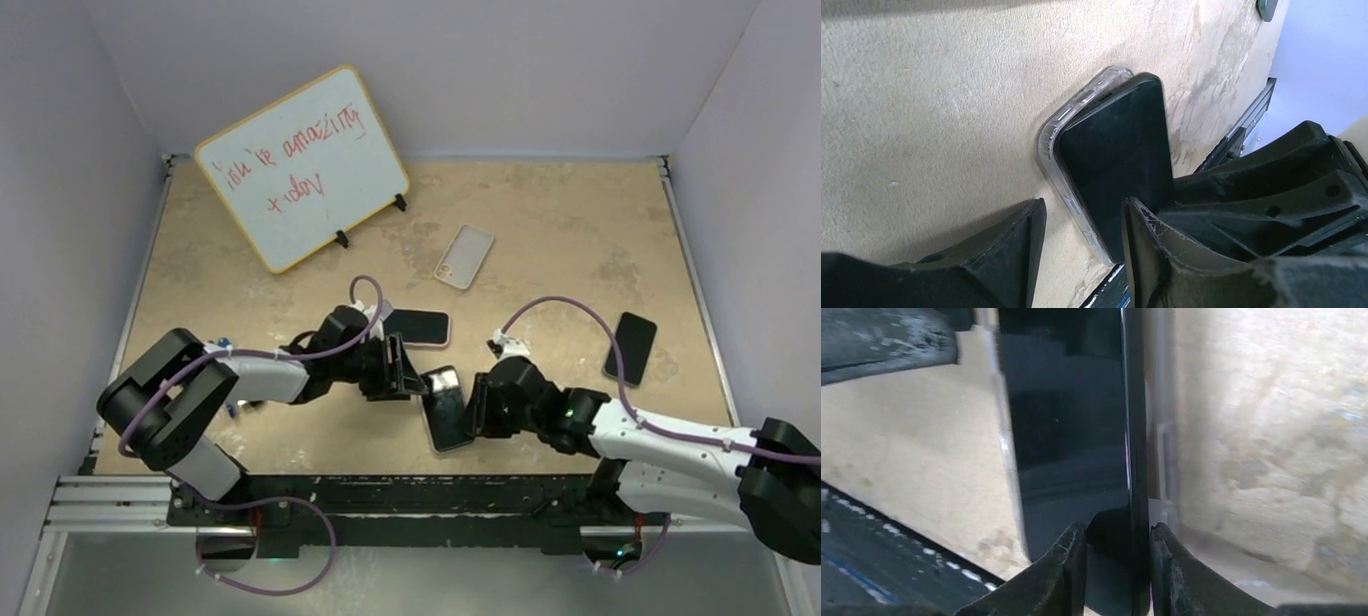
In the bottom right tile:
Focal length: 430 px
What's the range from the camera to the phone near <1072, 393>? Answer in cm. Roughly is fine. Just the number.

14

